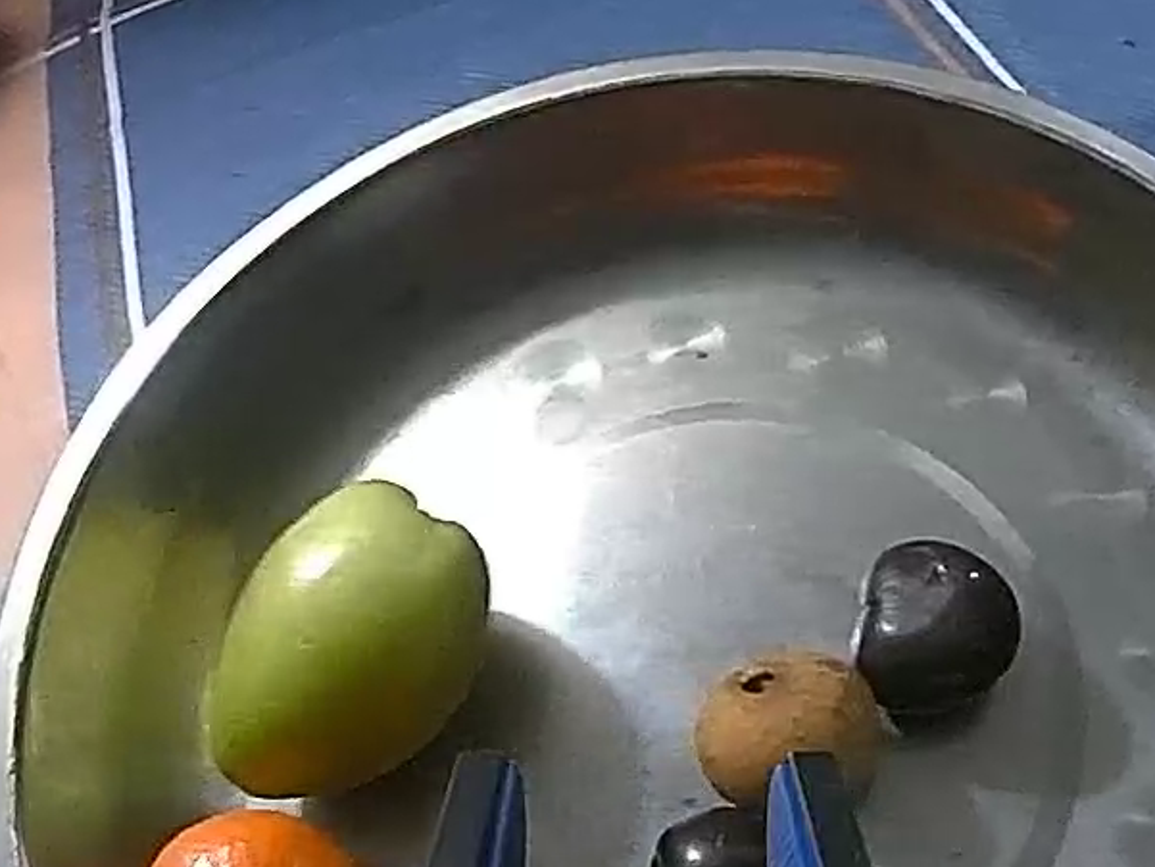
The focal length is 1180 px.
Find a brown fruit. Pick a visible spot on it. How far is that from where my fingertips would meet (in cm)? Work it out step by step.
Where the fingertips would meet: pixel (644, 810), depth ≈ 12.9 cm
Brown fruit: pixel (785, 704), depth ≈ 16.3 cm
Ahead = object depth − fingertip depth = 16.3 − 12.9 = 3.4 cm
Right of the fingertips ≈ 2.0 cm
Down from the fingertips ≈ -0.6 cm
Distance = √(ahead² + right² + down²) = √(3.4² + 2.0² + (-0.6)²) = 4.0 cm
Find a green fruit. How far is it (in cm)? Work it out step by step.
Pixel: (346, 660)
Edge pixels: (244, 586), (446, 719)
Apparent size = √((446 − 244)² + (719 − 586)²) = 242 px
Physical size ≈ 3.7 cm
Distance = focal length × physical size / apparent size = 1180 × 3.7 / 242 = 18.0 cm
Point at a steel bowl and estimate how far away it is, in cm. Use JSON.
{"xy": [698, 331], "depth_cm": 22.4}
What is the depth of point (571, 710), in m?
0.192
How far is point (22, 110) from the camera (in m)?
0.291
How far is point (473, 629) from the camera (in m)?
0.176
